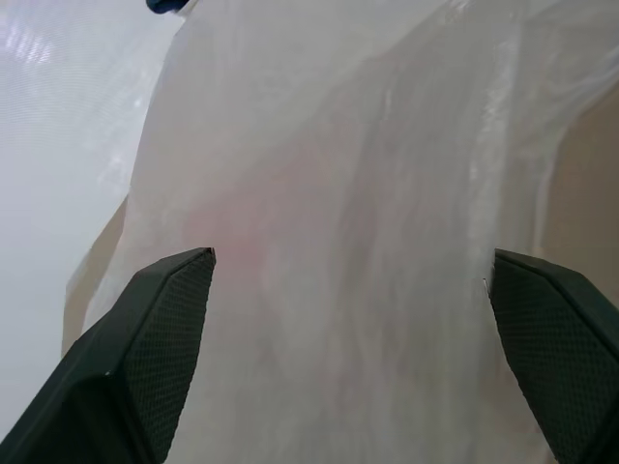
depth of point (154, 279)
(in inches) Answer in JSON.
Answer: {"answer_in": 3.0}
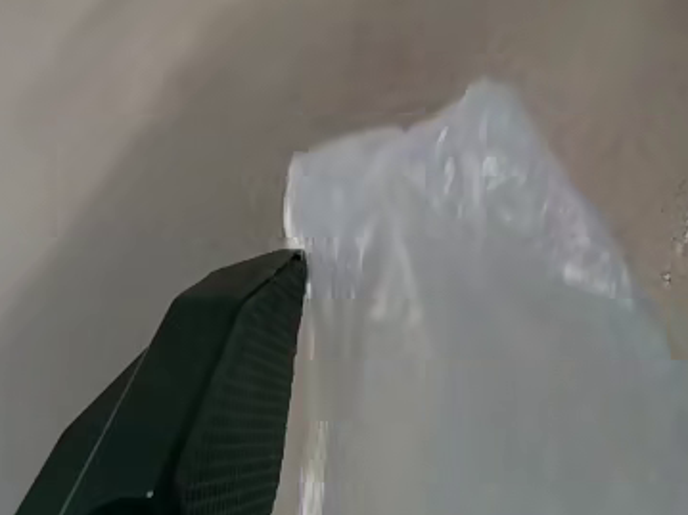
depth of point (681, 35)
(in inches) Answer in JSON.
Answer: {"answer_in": 6.4}
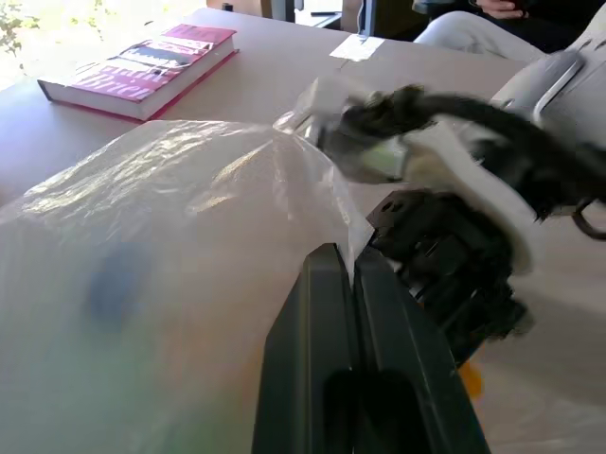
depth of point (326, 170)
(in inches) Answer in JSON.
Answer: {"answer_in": 5.1}
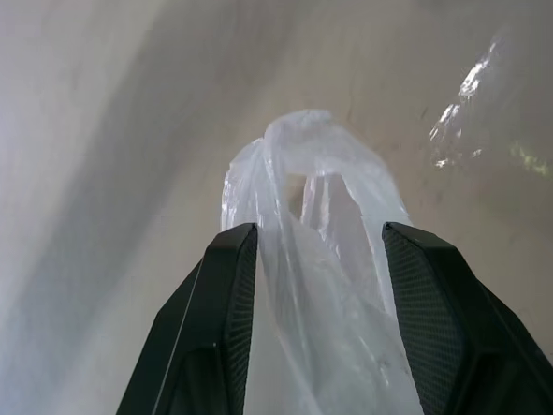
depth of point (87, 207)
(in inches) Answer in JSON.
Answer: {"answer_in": 7.6}
